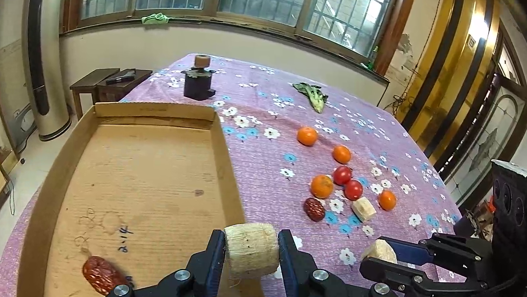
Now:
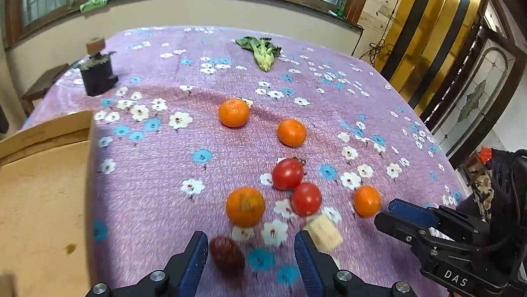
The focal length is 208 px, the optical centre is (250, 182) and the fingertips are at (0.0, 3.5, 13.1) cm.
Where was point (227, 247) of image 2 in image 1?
[316, 203]
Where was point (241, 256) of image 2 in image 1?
[324, 210]
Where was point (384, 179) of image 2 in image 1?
[398, 190]
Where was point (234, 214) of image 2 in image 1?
[317, 188]
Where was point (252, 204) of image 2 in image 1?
[328, 182]
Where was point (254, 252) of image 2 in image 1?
[326, 213]
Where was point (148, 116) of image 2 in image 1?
[248, 126]
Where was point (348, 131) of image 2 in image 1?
[375, 160]
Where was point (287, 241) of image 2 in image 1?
[343, 211]
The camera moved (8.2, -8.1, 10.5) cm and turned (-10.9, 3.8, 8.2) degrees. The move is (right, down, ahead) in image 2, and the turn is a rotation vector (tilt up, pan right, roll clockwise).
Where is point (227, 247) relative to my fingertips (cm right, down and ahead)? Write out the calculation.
Same point in image 1: (316, 203)
Lens distortion: small
With the camera's turn undone = (316, 203) rotated by (10.9, -3.8, -8.2) degrees = (301, 155)
Disparity in y = 155 - 247 = -92 px
Pixels from centre = 155 - 182 = -27 px
Depth = (focal length * move down - pixels from centre * move ahead) / disparity = (208 * (-8.1) - (-27) * 10.5) / (-92) = (-1684.8 - (-283.5)) / (-92) = -1401.3 / (-92) = 15.2 cm
Right of the camera: about -1.7 cm
Down from the camera: about 5.0 cm
Offset = (right, down, depth) - fingertips = (-1.7, 5.0, 15.2) - (0.0, 3.5, 13.1) = (-1.7, 1.5, 2.1) cm
Is that point where the fingertips would close? no
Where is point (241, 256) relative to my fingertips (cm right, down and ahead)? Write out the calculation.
Same point in image 1: (324, 210)
Lens distortion: small
With the camera's turn undone = (324, 210) rotated by (10.9, -3.8, -8.2) degrees = (309, 161)
Disparity in y = 161 - 256 = -95 px
Pixels from centre = 161 - 182 = -21 px
Depth = (focal length * move down - pixels from centre * move ahead) / disparity = (208 * (-8.1) - (-21) * 10.5) / (-95) = (-1684.8 - (-220.5)) / (-95) = -1464.3 / (-95) = 15.4 cm
Right of the camera: about -0.7 cm
Down from the camera: about 5.7 cm
Offset = (right, down, depth) - fingertips = (-0.7, 5.7, 15.4) - (0.0, 3.5, 13.1) = (-0.7, 2.2, 2.3) cm
Is that point where the fingertips would close? no
